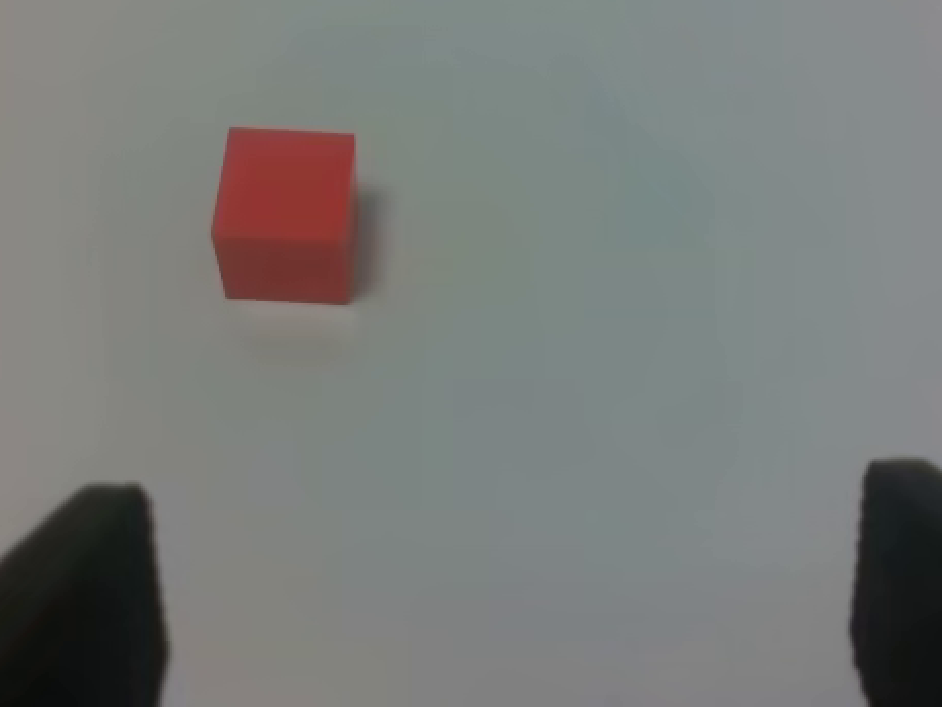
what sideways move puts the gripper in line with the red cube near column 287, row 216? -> Left 5.3 centimetres
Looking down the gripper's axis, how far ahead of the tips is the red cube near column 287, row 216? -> Roughly 24.9 centimetres
